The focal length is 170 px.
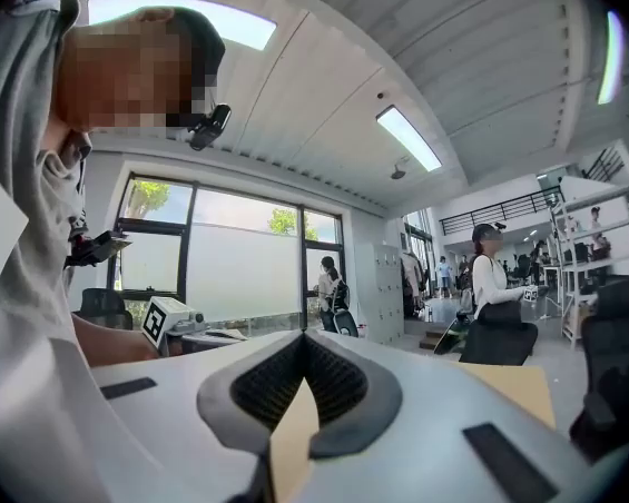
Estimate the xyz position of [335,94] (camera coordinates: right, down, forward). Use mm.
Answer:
(213, -1451, 1223)

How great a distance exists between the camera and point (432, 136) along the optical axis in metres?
1.637

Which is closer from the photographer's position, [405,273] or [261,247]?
[261,247]

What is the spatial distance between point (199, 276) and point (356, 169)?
268.4cm

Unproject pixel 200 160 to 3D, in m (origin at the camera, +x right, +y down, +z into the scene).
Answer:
(-1.369, -1.108, 1.660)

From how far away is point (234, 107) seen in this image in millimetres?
1249

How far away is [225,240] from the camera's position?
2.141 metres

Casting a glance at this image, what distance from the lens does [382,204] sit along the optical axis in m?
3.621

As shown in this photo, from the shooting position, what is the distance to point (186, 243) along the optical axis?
1783 millimetres

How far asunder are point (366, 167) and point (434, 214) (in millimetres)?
3681

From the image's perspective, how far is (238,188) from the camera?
7.312 ft

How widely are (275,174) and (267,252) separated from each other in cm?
114.6

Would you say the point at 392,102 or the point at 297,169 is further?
the point at 297,169

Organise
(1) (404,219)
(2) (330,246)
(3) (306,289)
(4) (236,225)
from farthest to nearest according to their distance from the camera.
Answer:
(1) (404,219) → (2) (330,246) → (3) (306,289) → (4) (236,225)

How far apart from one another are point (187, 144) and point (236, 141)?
0.624 m

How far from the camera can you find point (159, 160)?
1410 mm

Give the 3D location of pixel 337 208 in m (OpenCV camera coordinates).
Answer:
(0.442, -0.802, 3.111)

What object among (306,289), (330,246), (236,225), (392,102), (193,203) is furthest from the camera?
(330,246)

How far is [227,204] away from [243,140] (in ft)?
3.012

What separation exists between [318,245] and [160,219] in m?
2.429

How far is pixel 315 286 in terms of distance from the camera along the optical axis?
2.848 metres

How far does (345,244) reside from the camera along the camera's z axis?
10.715 feet

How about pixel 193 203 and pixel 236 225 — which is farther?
pixel 236 225
